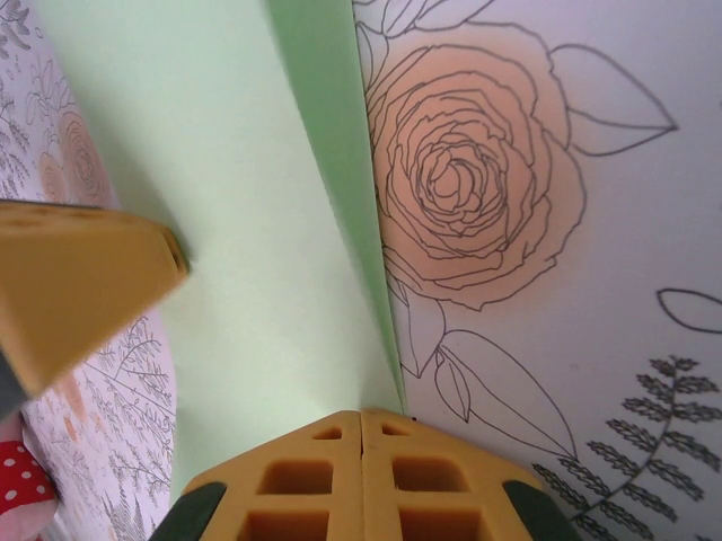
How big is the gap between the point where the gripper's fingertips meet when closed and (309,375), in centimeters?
1.7

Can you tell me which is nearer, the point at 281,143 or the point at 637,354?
the point at 637,354

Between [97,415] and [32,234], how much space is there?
0.632ft

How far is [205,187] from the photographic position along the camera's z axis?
10.4 centimetres

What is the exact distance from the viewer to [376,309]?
0.08m

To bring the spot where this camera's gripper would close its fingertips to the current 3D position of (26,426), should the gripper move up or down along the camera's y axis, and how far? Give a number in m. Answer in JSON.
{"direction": "down", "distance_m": 0.121}

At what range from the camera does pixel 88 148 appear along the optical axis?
14.4 centimetres

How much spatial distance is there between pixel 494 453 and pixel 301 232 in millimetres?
52

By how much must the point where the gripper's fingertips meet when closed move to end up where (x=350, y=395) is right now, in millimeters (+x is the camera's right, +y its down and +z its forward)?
(-3, -8, -2)

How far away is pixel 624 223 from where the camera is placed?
0.05 meters

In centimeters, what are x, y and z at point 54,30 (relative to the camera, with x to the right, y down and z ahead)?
(-9.4, -7.3, 13.5)

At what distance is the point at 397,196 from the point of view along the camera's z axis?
0.07m

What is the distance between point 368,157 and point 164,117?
2.46 inches

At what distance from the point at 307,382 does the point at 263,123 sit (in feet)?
0.18

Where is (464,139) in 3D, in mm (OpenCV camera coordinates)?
(14, -18, 61)

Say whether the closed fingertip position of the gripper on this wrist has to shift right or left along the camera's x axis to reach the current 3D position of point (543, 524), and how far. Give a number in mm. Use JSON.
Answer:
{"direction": "right", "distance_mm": 22}

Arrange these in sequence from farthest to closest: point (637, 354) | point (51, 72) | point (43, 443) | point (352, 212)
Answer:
point (43, 443), point (51, 72), point (352, 212), point (637, 354)

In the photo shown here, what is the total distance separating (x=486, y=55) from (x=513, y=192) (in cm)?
1.8

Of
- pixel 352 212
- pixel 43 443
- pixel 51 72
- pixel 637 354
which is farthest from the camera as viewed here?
pixel 43 443

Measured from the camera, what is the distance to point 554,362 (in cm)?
6.2

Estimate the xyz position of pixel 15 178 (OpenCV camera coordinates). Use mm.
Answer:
(-166, -44, 211)

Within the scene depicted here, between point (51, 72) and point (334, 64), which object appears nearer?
point (334, 64)

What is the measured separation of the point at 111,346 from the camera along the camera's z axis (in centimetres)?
19.0

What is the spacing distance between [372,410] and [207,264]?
57 millimetres

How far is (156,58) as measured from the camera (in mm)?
102

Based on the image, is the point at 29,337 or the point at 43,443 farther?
the point at 43,443

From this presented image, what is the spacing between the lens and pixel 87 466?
0.977 ft
